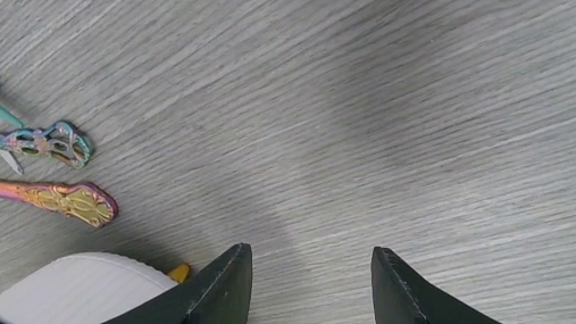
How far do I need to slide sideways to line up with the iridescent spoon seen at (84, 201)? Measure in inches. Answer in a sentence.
The arm's lateral step to align the jaws with the iridescent spoon seen at (84, 201) is 4.9 inches to the left.
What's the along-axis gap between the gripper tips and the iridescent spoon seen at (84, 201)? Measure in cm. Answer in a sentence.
The iridescent spoon seen at (84, 201) lies ahead of the gripper tips, along the gripper axis, by 7.2 centimeters.
